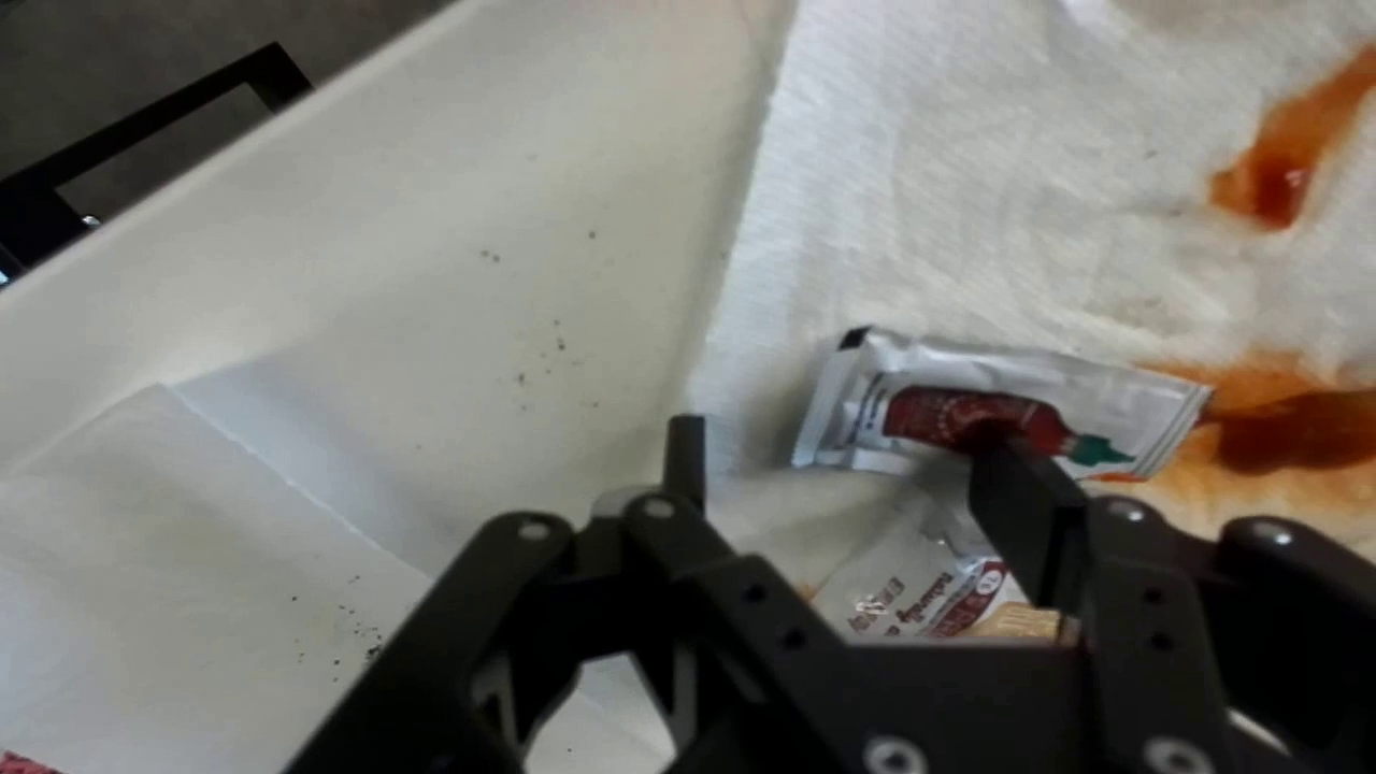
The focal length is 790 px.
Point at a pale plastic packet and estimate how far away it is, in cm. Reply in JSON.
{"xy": [925, 582], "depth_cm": 18.5}
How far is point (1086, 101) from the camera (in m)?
0.125
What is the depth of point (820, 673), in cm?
8.0
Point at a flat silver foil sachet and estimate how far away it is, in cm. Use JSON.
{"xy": [1021, 388], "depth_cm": 15.8}
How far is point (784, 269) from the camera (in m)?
0.145
